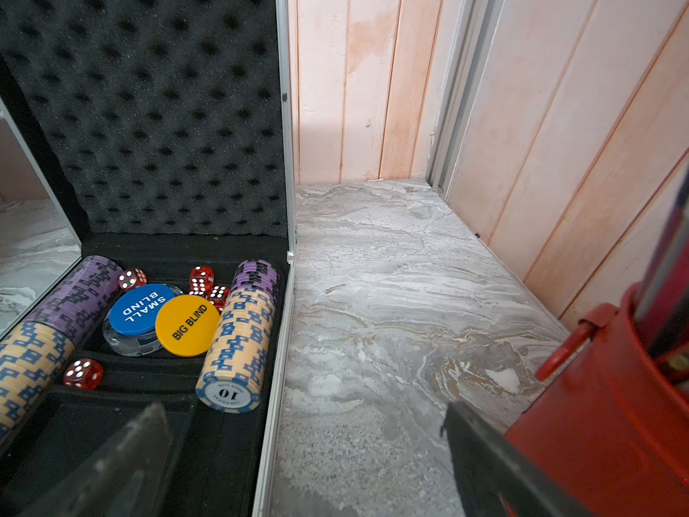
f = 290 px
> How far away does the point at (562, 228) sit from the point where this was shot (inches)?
about 13.6 inches
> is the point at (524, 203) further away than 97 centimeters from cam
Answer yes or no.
no
